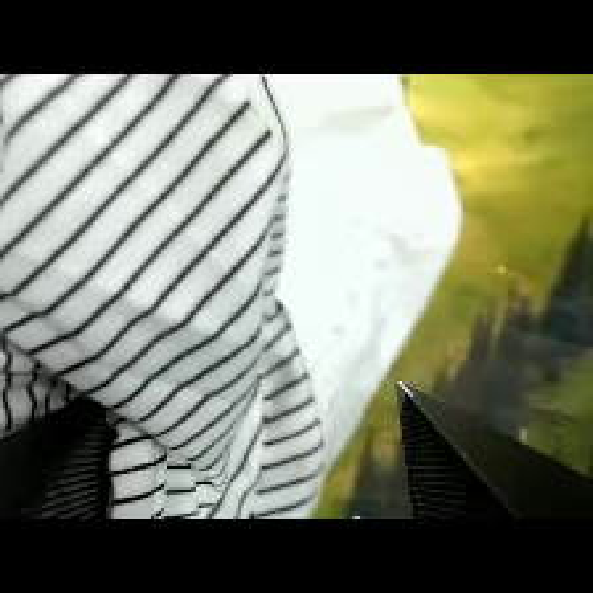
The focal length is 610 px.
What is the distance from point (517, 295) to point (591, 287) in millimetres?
30

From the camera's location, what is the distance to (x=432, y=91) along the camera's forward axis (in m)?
0.205

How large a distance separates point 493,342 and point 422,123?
0.085 meters

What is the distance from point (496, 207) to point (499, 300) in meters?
0.034

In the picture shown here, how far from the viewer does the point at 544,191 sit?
0.719 ft

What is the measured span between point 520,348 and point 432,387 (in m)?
0.037

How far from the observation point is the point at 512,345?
23.1 cm

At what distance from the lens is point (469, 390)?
231 mm

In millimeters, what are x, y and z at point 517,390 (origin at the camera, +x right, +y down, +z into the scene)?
(100, 25, 235)

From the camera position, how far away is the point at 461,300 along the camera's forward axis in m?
0.223

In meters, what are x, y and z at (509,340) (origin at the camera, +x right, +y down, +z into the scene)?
(0.095, 0.005, 0.230)

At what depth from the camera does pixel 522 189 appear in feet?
0.714

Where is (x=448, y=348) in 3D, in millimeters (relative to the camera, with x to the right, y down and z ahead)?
(71, 8, 226)

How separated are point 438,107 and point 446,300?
6.7 centimetres

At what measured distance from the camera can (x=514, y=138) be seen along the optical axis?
213 millimetres

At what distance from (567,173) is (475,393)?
86 millimetres

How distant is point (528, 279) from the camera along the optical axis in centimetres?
22.6

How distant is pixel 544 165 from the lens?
21.7 centimetres
